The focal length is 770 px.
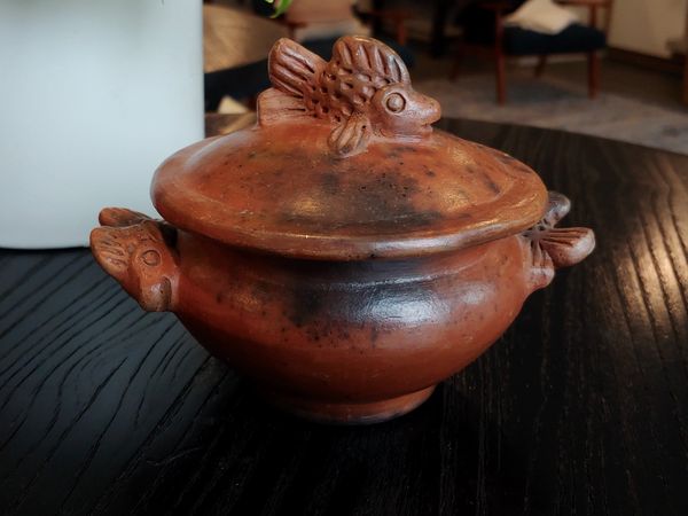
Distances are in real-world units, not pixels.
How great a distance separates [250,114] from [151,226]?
2.33 ft

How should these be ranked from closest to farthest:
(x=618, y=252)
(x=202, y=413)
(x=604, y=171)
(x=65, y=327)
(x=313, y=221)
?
(x=313, y=221) < (x=202, y=413) < (x=65, y=327) < (x=618, y=252) < (x=604, y=171)

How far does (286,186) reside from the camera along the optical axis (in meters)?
0.45

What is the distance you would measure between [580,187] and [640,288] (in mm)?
307

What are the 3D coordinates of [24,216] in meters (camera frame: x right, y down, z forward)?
(-0.32, -0.04, 0.78)

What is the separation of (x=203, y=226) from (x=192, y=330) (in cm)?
10

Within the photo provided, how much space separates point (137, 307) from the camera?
69 cm

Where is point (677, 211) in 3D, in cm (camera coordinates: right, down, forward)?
(40, -6, 92)

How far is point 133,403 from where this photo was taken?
0.55 meters

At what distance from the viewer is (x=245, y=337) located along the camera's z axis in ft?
1.53

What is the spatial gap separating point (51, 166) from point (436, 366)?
1.56 ft

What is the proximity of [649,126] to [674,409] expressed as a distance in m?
2.95

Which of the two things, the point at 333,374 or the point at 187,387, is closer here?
the point at 333,374

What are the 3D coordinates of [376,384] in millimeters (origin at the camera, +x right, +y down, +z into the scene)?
(20, 79, 477)

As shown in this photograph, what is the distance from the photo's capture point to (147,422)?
1.74 ft

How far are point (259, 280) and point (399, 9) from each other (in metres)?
4.87

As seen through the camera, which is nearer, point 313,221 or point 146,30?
point 313,221

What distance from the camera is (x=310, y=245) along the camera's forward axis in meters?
0.41

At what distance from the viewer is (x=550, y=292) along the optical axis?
0.74 m

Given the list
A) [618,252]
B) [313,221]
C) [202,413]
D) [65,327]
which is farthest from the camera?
[618,252]

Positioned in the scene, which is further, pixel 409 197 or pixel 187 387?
pixel 187 387

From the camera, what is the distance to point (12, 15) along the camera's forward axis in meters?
0.70

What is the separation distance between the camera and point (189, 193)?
465 mm
